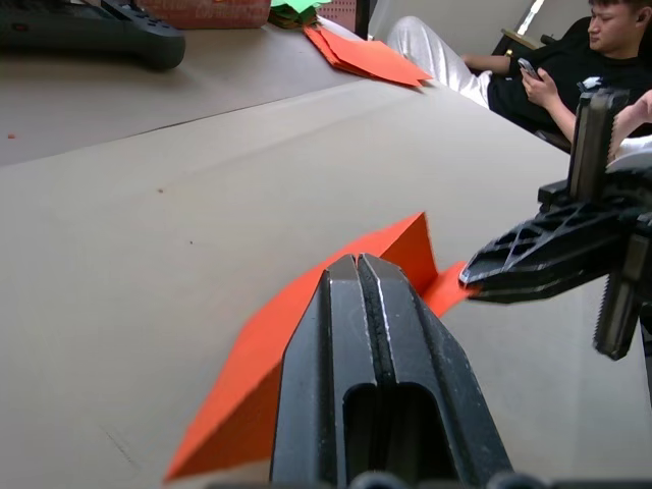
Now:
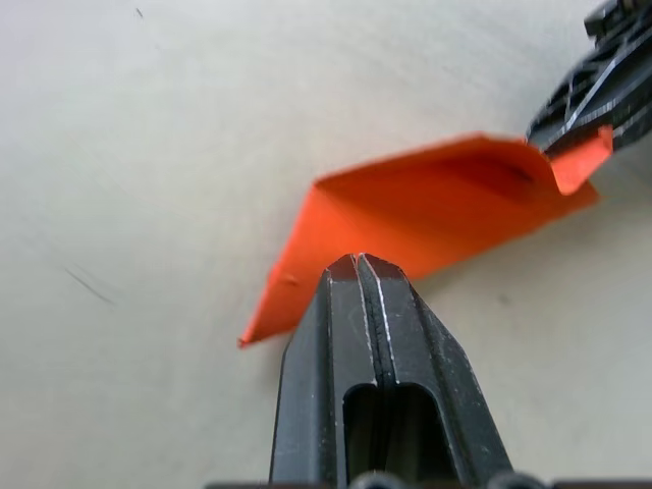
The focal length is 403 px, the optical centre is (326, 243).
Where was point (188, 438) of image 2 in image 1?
out of view
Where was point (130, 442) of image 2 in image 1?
out of view
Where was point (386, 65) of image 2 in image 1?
hidden
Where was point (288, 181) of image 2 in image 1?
hidden
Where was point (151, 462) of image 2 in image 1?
out of view
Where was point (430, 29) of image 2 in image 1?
hidden
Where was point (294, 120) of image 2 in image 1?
hidden
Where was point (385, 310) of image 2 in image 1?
on the gripper
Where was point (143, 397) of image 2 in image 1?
out of view
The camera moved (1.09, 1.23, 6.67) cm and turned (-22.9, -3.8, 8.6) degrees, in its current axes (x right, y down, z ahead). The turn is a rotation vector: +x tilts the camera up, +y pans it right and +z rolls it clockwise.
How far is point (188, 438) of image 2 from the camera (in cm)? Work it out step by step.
Match in image 1: out of view, so can't triangulate
Estimated depth ≈ 8.6 cm
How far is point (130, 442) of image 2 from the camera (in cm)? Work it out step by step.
Match in image 1: out of view, so can't triangulate
Estimated depth ≈ 8.4 cm
